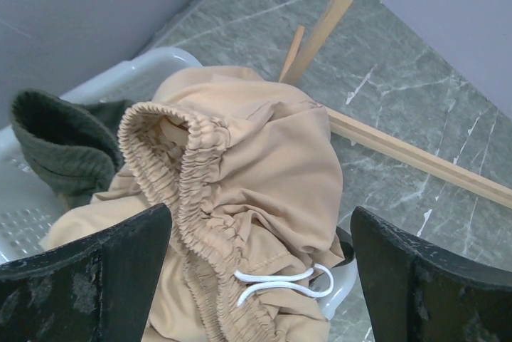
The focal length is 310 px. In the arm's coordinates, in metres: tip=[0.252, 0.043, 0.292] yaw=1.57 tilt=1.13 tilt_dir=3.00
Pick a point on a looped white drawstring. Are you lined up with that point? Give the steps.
Looped white drawstring: pixel (268, 281)
Going straight down, the gripper lands at: (231, 220)
Gap right in the picture ≈ 0.032 m
Gap up in the picture ≈ -0.046 m
Picture right, in the arm's axes = (cos(yaw), sin(yaw)) = (cos(1.57), sin(1.57)) = (0.001, 1.000)
Picture up, in the arm's axes = (-sin(yaw), cos(yaw)) = (-1.000, 0.001)
Move = gap right · picture right + gap up · picture up = 0.032 · (0.001, 1.000) + (-0.046) · (-1.000, 0.001) = (0.046, 0.032) m
Goal = tip + move = (0.252, 0.043) + (0.046, 0.032) = (0.298, 0.075) m
Length of the move = √(0.046² + 0.032²) = 0.056 m
Lined up (within 0.02 m)? 0.056 ≥ 0.02, so no
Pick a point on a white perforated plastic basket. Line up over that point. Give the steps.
White perforated plastic basket: pixel (17, 209)
Going straight down, the gripper lands at: (231, 220)
Gap right in the picture ≈ -0.202 m
Gap up in the picture ≈ 0.012 m
Picture right, in the arm's axes = (cos(yaw), sin(yaw)) = (cos(1.57), sin(1.57)) = (0.001, 1.000)
Picture up, in the arm's axes = (-sin(yaw), cos(yaw)) = (-1.000, 0.001)
Move = gap right · picture right + gap up · picture up = -0.202 · (0.001, 1.000) + 0.012 · (-1.000, 0.001) = (-0.012, -0.202) m
Goal = tip + move = (0.252, 0.043) + (-0.012, -0.202) = (0.240, -0.159) m
Length of the move = √((-0.012)² + (-0.202)²) = 0.202 m
Lined up before the move (within 0.02 m)? 0.202 ≥ 0.02, so no
